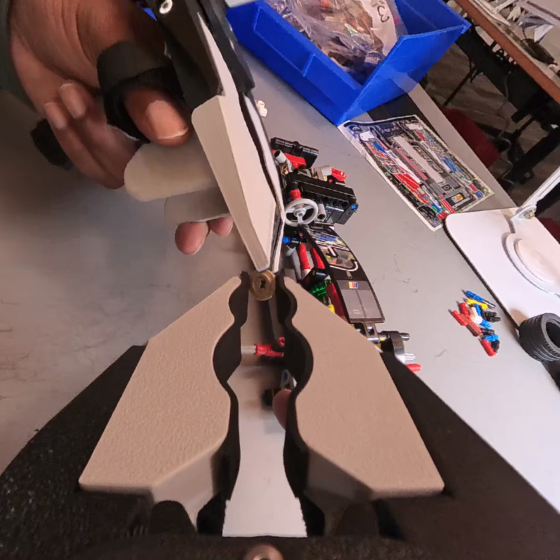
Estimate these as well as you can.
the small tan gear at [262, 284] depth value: 6 inches
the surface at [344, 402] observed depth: 3 inches
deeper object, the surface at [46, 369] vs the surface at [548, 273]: The surface at [548, 273]
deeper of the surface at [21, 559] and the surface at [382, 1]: The surface at [382, 1]
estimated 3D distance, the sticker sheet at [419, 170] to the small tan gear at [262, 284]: 15 inches
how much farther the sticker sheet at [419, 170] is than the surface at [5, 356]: 12 inches
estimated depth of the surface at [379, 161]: 17 inches
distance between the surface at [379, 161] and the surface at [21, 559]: 18 inches
